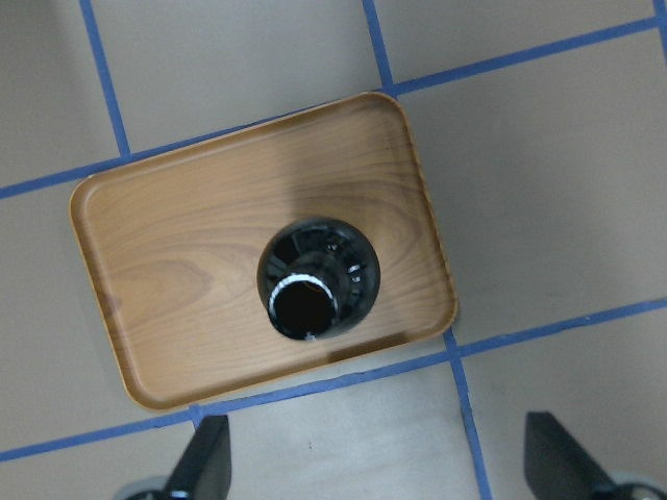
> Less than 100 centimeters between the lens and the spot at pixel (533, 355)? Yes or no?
Yes.
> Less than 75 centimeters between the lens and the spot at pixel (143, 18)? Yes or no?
Yes.
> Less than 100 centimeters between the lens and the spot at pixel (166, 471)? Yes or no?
Yes.
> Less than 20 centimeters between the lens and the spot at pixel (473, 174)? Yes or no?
No.
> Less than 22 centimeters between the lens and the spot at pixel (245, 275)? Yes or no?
No.
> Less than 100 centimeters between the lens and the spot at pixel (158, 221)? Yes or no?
Yes.
